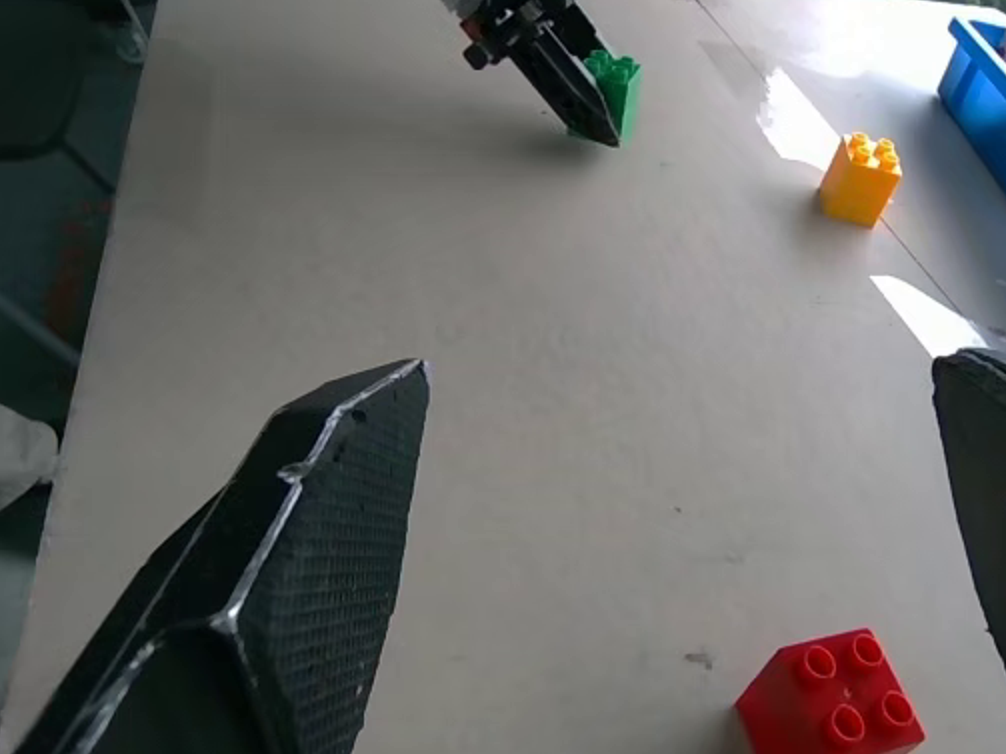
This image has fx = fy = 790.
How far back from the lens is the red cube at (825, 709)? Answer: 7.8 in
Give your best guess for how wide the yellow cube at (865, 173) is. Answer: 1.5 in
What depth would a depth sensor at the camera report for the yellow cube at (865, 173)? Answer: 16.7 in
